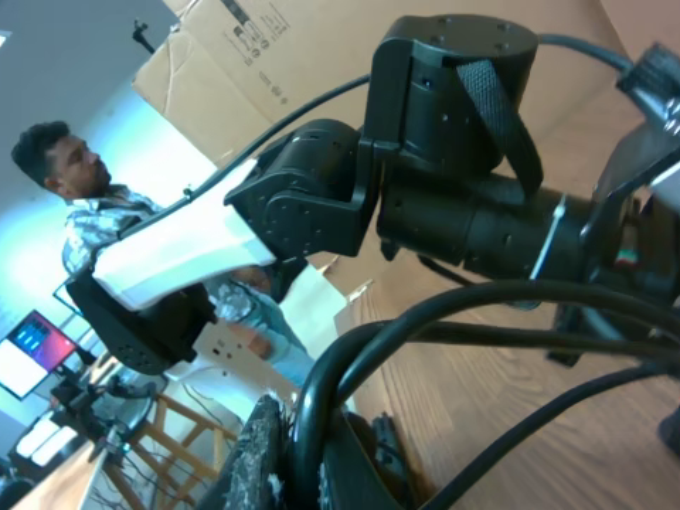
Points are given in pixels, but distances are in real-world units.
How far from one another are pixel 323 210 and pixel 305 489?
0.607ft

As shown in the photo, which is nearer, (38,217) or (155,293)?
(155,293)

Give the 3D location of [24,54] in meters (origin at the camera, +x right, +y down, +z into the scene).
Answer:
(-2.411, -1.535, 3.337)

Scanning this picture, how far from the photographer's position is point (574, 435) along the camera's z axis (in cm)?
53.0

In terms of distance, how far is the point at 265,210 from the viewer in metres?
0.264

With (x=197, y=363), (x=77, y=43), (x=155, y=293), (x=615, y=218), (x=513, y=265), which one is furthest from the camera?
(x=77, y=43)

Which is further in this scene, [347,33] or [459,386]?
[347,33]

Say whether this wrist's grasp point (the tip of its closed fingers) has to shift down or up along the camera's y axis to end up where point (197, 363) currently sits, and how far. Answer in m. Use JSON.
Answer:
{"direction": "down", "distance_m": 0.071}

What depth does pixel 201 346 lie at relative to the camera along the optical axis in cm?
44.6

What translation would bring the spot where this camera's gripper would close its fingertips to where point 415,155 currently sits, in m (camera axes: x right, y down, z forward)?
(0.043, -0.084, 0.134)

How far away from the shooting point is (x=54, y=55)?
3370mm

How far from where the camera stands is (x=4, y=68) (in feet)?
10.997

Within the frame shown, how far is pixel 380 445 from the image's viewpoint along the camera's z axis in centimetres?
68.4

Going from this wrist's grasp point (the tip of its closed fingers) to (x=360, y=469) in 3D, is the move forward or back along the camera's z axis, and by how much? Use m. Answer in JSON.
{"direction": "back", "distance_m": 0.030}

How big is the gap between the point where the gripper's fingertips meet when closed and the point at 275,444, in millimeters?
23

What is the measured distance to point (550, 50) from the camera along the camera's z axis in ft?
3.197

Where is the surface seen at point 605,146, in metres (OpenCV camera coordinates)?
(0.507, -0.208, 0.906)

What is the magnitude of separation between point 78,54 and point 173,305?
3846mm

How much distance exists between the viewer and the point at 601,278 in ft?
0.705

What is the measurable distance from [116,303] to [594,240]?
354 millimetres

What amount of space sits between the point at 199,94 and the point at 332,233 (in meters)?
0.821

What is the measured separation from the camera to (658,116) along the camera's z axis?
0.653ft

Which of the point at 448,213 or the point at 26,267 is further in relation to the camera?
the point at 26,267

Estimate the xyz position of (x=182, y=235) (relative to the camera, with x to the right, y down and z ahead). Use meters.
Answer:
(-0.112, -0.014, 0.320)

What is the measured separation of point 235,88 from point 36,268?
393.4 cm

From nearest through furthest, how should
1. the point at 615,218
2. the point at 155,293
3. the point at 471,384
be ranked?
the point at 615,218 < the point at 155,293 < the point at 471,384

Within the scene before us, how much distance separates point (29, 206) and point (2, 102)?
0.839m
